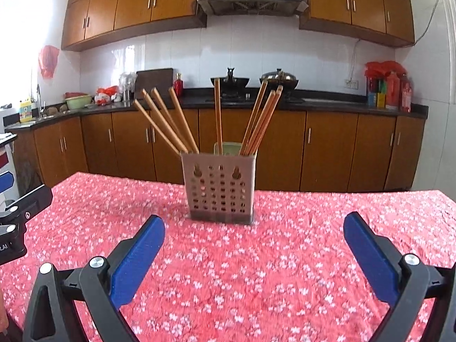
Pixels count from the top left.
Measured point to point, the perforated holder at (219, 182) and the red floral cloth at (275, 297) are 21.4 cm apart.
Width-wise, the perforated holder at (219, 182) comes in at 12.6 cm.
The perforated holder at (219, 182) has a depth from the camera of 37.2 cm.
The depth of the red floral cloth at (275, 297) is 23.6 cm.
